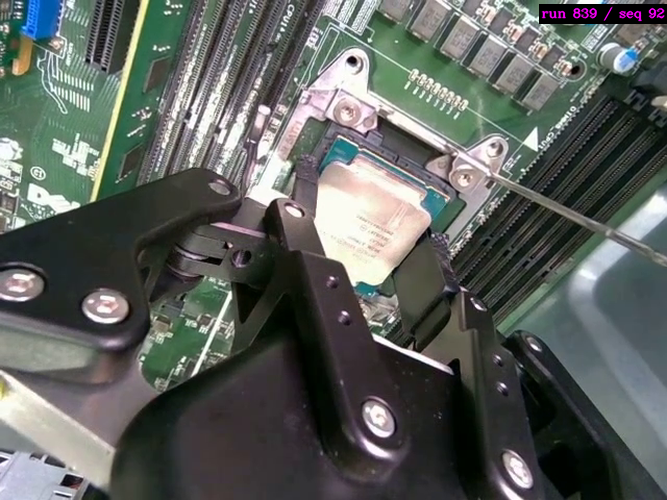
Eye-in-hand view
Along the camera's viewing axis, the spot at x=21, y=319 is 5.4 centimeters out.
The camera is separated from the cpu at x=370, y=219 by 14.6 centimeters.
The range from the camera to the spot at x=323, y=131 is 13.8 centimeters.
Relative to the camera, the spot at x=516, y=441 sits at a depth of 7.2 centimeters.
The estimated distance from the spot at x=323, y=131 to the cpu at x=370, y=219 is 3.4 centimeters.
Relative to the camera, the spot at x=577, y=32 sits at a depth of 12.2 centimeters.
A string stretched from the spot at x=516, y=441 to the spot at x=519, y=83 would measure 10.1 centimeters.
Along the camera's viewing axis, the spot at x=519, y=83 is 12.4 centimeters out.
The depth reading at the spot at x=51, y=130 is 14.1 centimeters.
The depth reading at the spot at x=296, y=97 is 13.2 centimeters.
